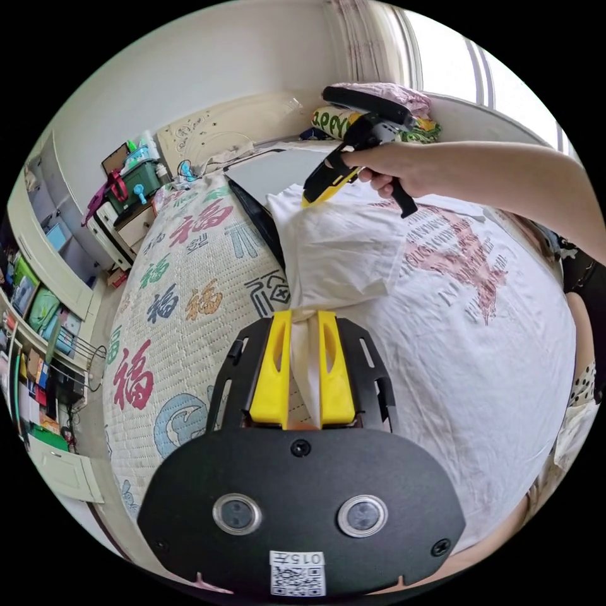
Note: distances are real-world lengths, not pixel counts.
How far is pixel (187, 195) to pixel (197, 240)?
1238 mm
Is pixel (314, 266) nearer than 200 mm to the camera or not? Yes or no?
no
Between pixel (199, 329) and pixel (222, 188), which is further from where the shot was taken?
pixel (222, 188)
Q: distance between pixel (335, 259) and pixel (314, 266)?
57 mm
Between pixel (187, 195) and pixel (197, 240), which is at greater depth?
pixel (187, 195)
